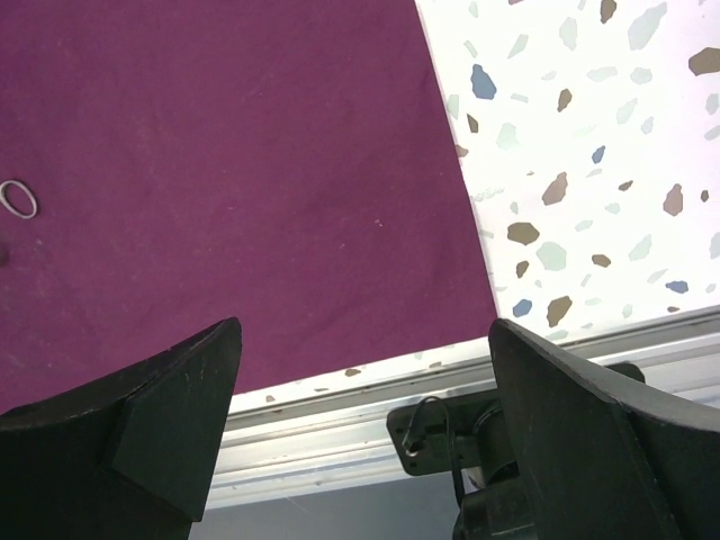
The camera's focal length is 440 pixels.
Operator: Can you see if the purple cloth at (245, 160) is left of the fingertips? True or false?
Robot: True
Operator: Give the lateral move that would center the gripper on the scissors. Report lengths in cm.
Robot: Left: 26 centimetres
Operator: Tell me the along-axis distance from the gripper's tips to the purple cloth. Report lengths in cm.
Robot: 16 centimetres
